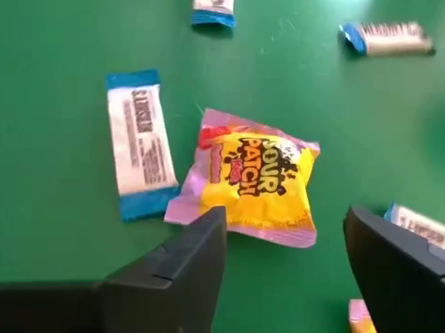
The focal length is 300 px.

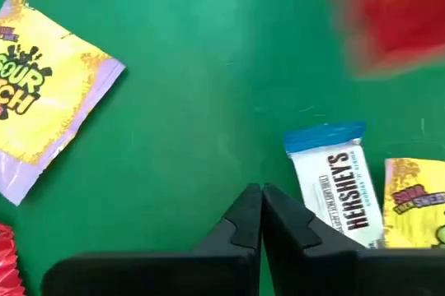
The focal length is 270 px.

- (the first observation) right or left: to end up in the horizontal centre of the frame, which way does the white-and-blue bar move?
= right
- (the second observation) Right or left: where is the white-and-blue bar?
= right
